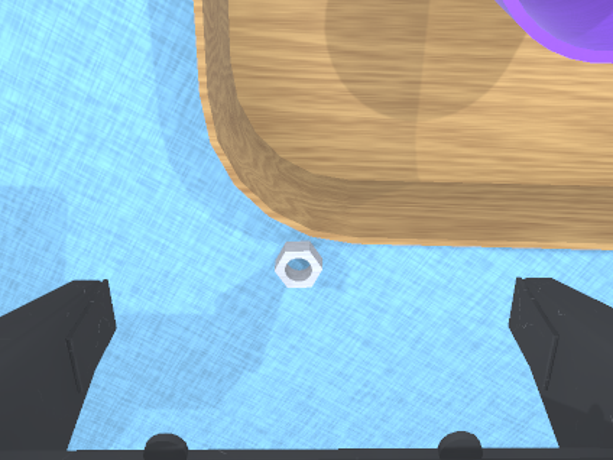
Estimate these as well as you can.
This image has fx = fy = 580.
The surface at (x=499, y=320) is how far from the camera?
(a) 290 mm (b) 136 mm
(a)
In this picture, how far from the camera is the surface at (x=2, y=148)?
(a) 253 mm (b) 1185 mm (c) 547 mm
(a)
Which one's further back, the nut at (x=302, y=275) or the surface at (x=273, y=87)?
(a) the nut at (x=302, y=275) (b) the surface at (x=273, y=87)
(a)
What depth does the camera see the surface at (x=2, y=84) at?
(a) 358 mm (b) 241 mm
(b)
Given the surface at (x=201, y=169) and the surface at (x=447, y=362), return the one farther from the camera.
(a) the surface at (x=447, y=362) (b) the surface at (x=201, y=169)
(a)
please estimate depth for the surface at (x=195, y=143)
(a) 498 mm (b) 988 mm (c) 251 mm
(c)
